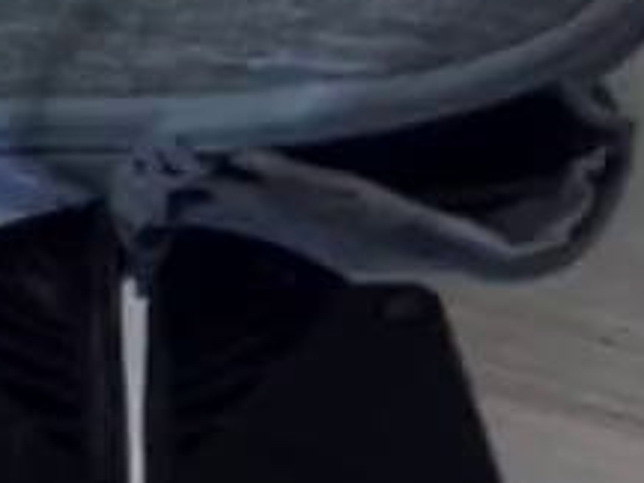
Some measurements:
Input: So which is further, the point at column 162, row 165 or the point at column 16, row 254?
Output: The point at column 162, row 165.
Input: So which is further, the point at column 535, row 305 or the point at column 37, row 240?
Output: The point at column 535, row 305.
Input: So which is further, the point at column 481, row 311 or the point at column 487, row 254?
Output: The point at column 481, row 311.
